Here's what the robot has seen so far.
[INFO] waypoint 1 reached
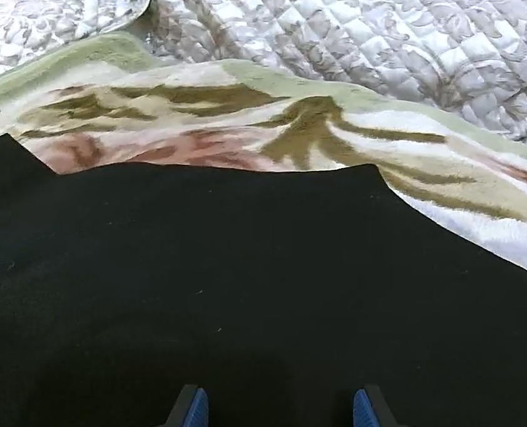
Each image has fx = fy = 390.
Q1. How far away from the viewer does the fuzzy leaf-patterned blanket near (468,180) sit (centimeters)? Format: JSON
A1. {"result_cm": 25.1}

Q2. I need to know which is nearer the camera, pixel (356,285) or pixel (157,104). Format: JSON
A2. {"result": "pixel (356,285)"}

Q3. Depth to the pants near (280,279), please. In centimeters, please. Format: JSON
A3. {"result_cm": 16.2}

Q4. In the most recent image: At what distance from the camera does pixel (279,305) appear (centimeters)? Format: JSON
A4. {"result_cm": 15.1}

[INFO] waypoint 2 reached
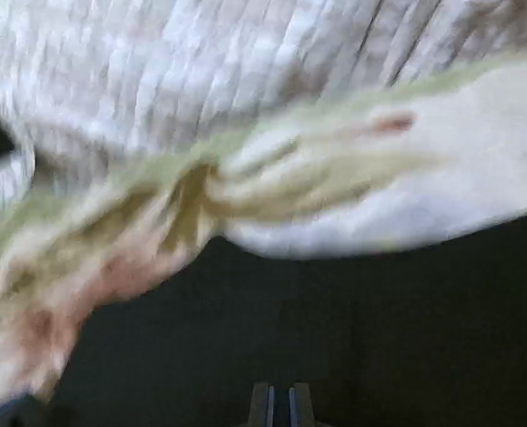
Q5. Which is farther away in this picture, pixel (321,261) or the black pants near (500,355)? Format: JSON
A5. {"result": "pixel (321,261)"}

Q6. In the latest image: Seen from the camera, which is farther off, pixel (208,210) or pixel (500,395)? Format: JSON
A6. {"result": "pixel (208,210)"}

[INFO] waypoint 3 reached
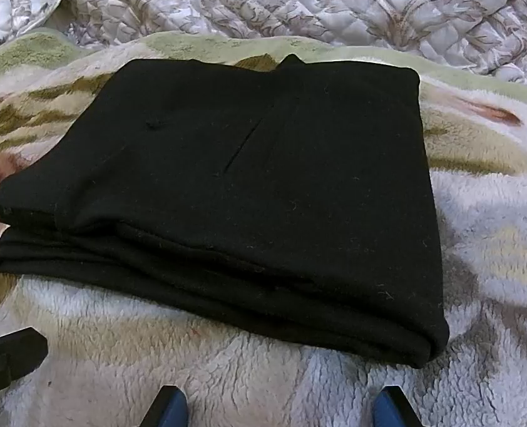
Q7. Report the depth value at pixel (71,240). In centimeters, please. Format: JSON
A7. {"result_cm": 14.6}

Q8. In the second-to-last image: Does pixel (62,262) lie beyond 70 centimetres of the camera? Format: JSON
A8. {"result": false}

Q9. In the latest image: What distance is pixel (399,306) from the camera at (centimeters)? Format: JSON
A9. {"result_cm": 10.5}

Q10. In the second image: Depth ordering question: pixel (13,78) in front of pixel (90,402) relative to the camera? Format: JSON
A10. {"result": false}

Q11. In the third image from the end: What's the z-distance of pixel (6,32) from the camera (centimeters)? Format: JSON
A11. {"result_cm": 40.3}

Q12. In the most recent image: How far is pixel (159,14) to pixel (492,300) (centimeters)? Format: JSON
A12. {"result_cm": 47.9}

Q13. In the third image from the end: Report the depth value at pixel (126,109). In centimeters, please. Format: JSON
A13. {"result_cm": 36.7}

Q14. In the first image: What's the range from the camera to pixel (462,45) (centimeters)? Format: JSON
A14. {"result_cm": 37.5}

